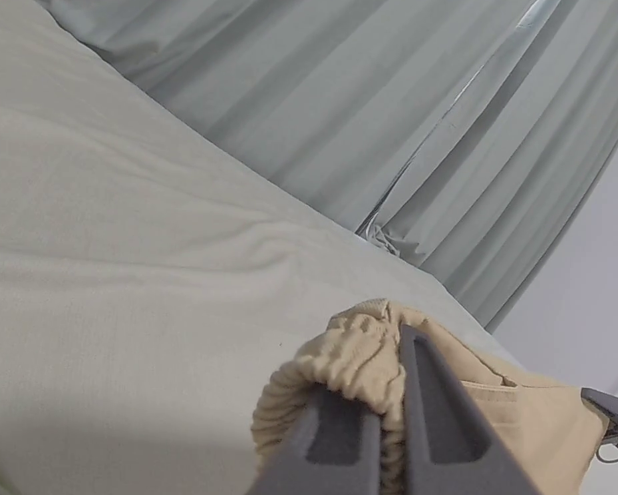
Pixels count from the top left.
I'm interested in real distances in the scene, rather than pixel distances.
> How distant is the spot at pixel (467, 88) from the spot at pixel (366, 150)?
About 479 millimeters.
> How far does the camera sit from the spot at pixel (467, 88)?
About 1115 millimeters.
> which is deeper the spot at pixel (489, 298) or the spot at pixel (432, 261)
The spot at pixel (489, 298).
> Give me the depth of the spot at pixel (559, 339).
About 1756 millimeters.
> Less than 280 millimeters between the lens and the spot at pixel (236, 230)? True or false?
False.
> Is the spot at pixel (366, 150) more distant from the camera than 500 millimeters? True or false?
True.
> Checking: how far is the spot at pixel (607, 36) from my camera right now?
About 1151 millimeters.
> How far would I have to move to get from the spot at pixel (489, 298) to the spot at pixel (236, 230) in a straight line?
About 1773 millimeters.
